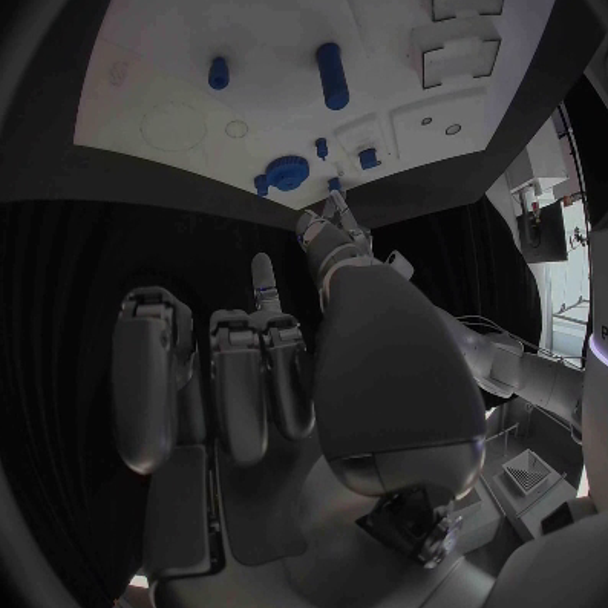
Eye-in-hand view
How distant is the surface at 225,115 from the surface at 284,152? I need it in metres. No need to be exact. Format: JSON
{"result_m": 0.09}

How distant is the surface at 251,164 from the surface at 192,117? I need it in metres. No need to be exact. Format: JSON
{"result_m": 0.11}

How distant is the surface at 343,163 from the surface at 284,77? I need it in metres. No need to be exact. Format: JSON
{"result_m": 0.18}

